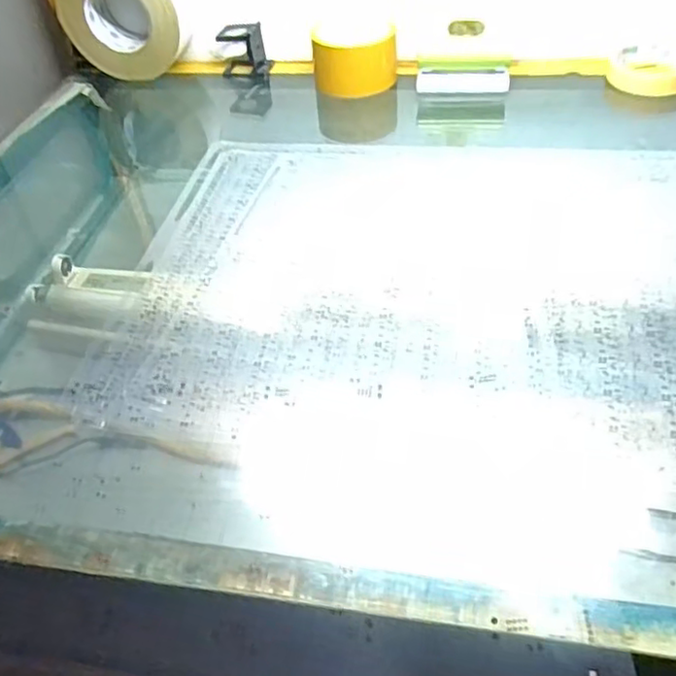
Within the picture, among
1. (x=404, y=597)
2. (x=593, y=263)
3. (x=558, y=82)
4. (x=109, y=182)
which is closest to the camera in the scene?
(x=404, y=597)

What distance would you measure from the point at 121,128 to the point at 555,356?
0.715 meters

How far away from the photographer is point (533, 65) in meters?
0.711

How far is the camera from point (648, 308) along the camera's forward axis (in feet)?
1.424

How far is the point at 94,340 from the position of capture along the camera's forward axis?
1.482 ft

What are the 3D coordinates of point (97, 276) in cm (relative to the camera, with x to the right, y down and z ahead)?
(-27.9, -7.2, 73.2)

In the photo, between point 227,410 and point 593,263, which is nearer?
point 227,410

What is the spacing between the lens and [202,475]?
363 mm

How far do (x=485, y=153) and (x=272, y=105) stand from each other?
354mm

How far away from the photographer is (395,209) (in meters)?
0.548

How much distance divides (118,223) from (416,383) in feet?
2.138

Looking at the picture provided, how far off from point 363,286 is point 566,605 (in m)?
0.254

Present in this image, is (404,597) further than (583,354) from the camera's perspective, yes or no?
No

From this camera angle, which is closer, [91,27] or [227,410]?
[227,410]

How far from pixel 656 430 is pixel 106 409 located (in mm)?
334

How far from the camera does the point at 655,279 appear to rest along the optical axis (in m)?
0.453

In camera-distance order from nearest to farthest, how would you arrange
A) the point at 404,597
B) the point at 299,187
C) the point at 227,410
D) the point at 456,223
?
the point at 404,597, the point at 227,410, the point at 456,223, the point at 299,187

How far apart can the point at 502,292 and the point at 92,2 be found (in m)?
0.618

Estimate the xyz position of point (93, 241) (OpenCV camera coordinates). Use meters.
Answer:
(-0.328, -0.130, 0.846)

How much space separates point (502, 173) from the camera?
0.571 meters

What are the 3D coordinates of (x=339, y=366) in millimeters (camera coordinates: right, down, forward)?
(1, 19, 415)

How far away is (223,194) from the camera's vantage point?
574 mm

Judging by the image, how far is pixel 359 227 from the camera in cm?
53.1
